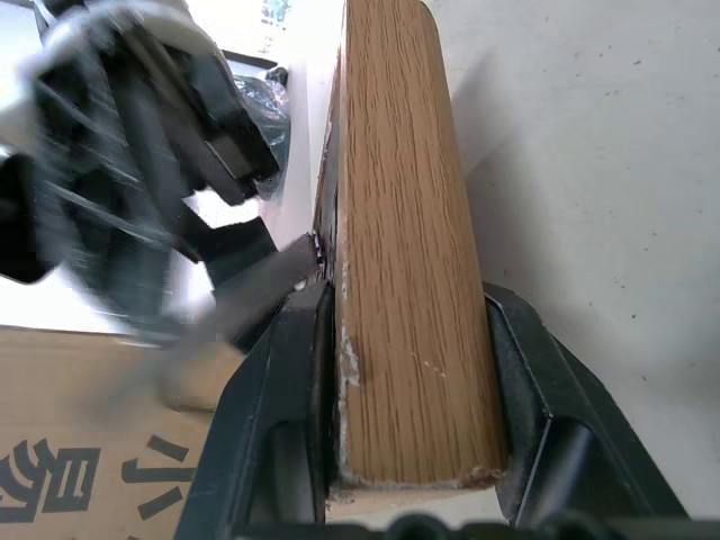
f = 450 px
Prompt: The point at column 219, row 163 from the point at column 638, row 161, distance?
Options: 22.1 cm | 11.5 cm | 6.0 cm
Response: 11.5 cm

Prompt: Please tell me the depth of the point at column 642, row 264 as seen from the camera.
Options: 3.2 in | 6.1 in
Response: 3.2 in

